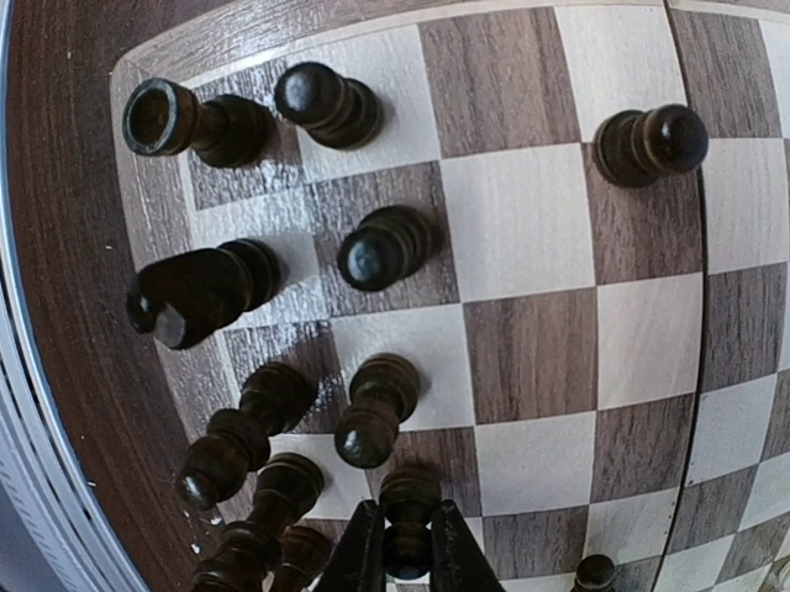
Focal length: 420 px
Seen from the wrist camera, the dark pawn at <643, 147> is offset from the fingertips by 4 centimeters to the right.
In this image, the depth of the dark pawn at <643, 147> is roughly 6 centimeters.
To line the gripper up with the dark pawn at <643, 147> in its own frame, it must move 9 centimeters up.
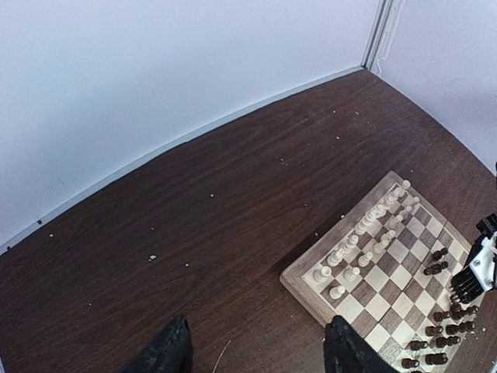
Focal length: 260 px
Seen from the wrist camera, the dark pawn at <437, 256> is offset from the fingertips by 28 centimeters to the right.
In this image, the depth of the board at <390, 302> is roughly 31 centimeters.
